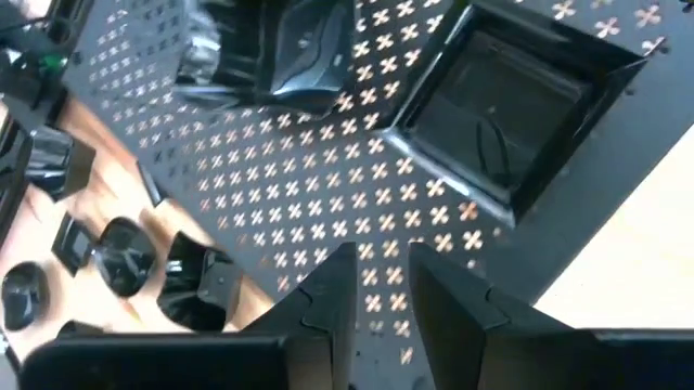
The depth of the perforated rack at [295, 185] is 16.8 centimetres.
Depth aside, aligning with the perforated rack needs a move of 3.8 centimetres left and 0.1 centimetres up.
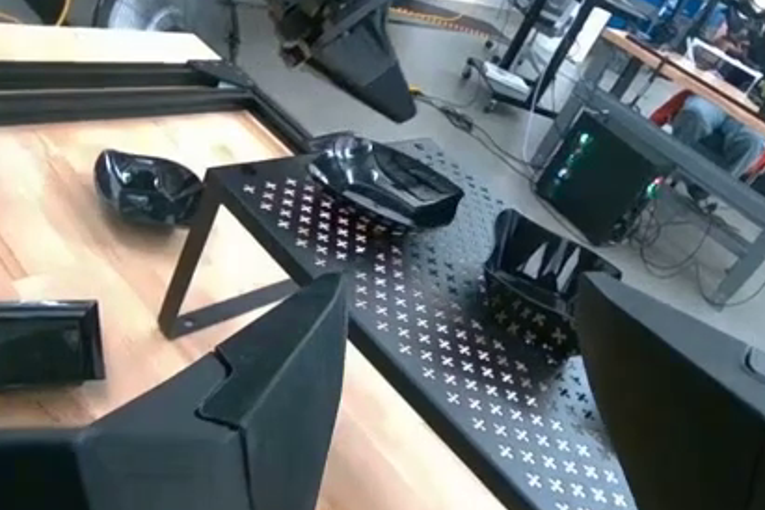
The depth of the wavy-edged glossy black dish at [371, 174] is 36.9 centimetres.
